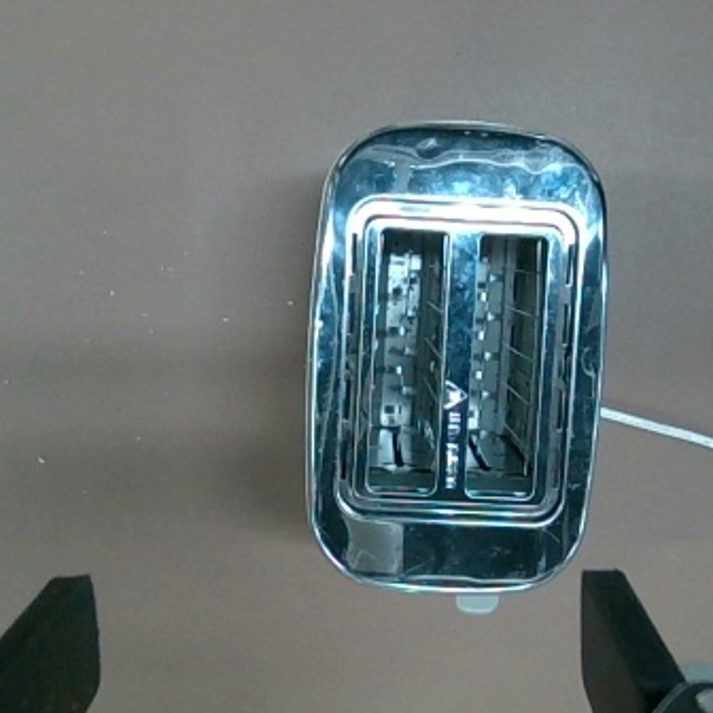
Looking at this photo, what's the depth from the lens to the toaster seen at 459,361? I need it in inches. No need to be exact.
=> 17 inches.
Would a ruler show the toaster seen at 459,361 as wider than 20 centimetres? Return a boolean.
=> False
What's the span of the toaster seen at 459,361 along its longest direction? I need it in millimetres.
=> 244 millimetres.
